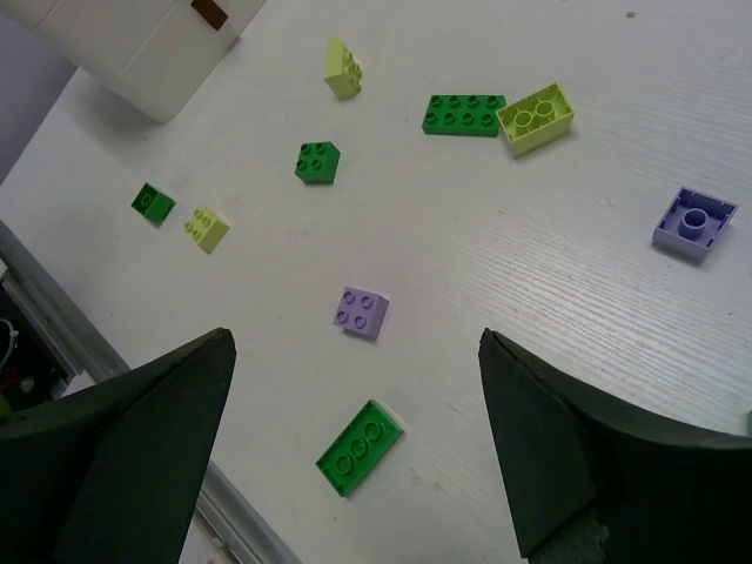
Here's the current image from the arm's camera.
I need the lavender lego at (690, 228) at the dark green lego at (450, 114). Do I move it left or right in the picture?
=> Left.
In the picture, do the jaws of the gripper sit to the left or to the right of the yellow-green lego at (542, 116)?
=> Left.
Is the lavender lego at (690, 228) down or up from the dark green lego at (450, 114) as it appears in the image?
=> Down.
